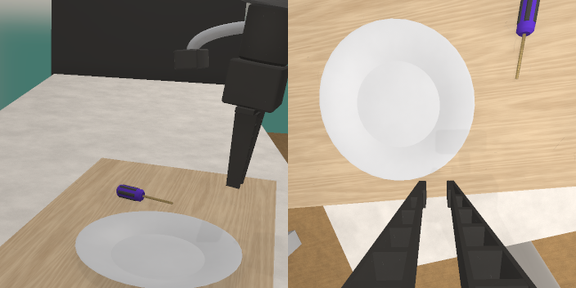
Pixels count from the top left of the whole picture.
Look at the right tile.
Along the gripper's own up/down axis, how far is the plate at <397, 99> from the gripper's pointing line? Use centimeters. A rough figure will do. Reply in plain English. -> Go 7cm up.
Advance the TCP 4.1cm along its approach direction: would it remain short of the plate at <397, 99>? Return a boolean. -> true
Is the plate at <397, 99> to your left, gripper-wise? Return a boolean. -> true
